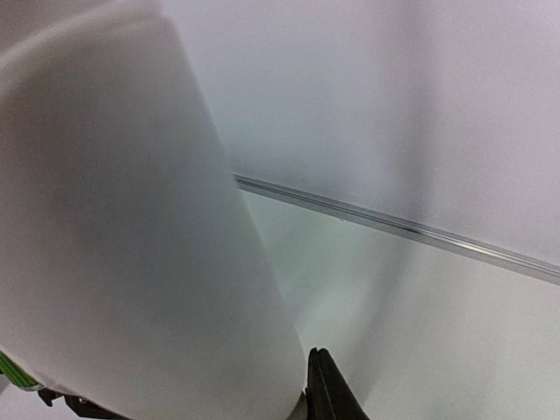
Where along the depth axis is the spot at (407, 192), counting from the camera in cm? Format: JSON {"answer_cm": 40.5}
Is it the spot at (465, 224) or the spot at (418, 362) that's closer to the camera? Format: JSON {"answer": "spot at (418, 362)"}
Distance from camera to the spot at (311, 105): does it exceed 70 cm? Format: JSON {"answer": false}
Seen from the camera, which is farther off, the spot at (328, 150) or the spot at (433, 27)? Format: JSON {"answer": "spot at (328, 150)"}
